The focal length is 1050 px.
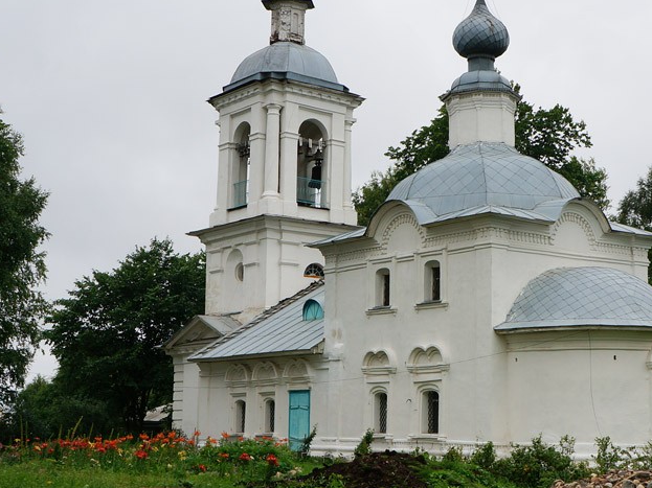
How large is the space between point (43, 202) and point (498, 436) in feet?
48.7

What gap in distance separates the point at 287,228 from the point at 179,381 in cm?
492

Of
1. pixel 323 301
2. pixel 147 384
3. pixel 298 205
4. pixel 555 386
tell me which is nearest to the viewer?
pixel 555 386

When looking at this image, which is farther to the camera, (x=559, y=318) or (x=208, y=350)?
(x=208, y=350)

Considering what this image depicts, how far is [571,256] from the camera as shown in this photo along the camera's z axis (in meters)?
19.6

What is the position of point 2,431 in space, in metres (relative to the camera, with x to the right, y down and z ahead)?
(-9.08, 5.25, 29.97)

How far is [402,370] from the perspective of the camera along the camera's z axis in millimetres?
19801

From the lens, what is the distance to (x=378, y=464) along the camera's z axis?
49.3ft

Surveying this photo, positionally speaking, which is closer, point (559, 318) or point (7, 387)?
point (559, 318)

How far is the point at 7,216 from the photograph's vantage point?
74.5ft

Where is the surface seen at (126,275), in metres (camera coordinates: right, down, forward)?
(-6.47, 1.01, 34.25)

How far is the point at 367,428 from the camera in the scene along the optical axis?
66.4ft

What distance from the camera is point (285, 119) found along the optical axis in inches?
1100

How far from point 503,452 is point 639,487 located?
19.9 ft

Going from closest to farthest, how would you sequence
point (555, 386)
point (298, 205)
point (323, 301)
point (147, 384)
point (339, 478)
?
point (339, 478)
point (555, 386)
point (323, 301)
point (298, 205)
point (147, 384)

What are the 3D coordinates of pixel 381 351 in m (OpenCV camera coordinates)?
(1.07, 2.07, 20.18)

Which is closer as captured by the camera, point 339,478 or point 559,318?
point 339,478

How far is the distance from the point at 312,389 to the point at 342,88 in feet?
33.5

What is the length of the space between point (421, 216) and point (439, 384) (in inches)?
122

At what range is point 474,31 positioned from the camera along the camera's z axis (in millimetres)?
22473

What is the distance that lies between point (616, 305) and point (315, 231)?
11.6 metres

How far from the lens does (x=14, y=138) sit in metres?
33.3

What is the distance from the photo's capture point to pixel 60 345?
33442 mm
